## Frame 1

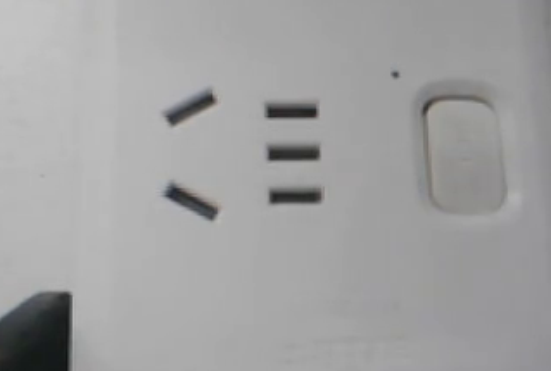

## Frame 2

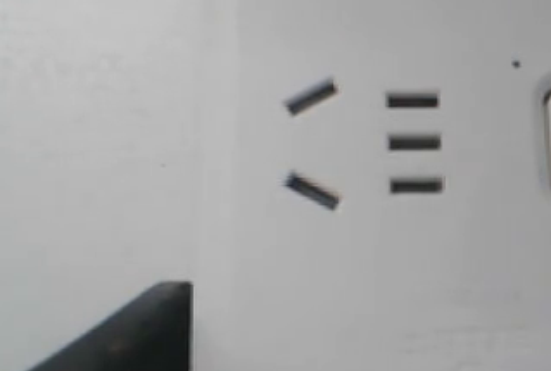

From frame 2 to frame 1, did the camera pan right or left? Right
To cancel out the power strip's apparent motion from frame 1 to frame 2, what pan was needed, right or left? Right
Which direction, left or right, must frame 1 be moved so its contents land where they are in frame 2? Right
